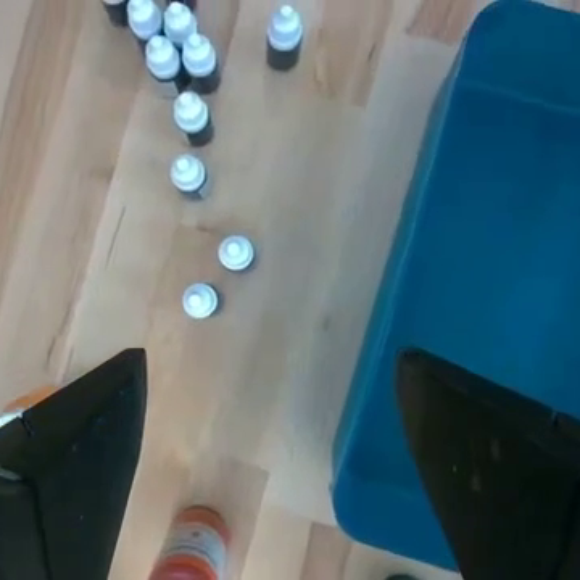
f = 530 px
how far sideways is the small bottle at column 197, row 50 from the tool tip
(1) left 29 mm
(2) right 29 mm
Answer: (1)
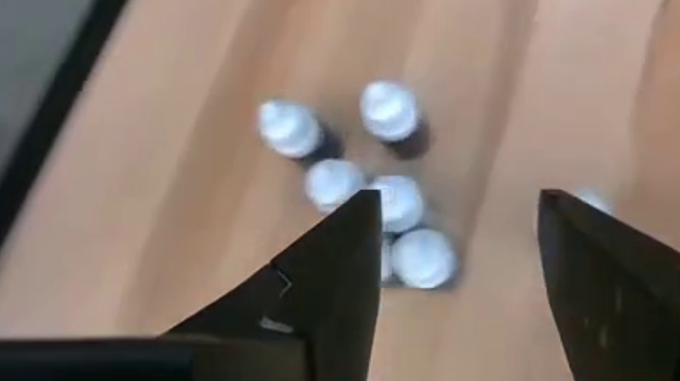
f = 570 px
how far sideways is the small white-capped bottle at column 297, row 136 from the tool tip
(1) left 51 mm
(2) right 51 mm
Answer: (1)
